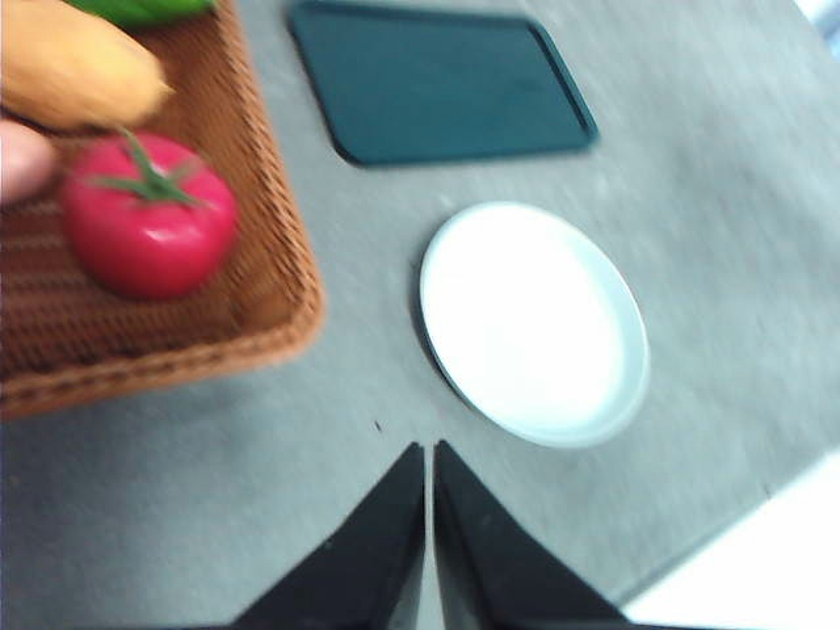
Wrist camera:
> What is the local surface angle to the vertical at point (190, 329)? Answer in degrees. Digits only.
86
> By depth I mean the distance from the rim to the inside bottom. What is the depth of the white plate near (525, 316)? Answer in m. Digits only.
0.013
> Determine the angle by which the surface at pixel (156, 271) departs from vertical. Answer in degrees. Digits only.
10
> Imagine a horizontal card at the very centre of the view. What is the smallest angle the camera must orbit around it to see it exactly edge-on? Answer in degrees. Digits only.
56
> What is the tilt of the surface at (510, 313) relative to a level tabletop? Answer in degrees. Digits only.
0
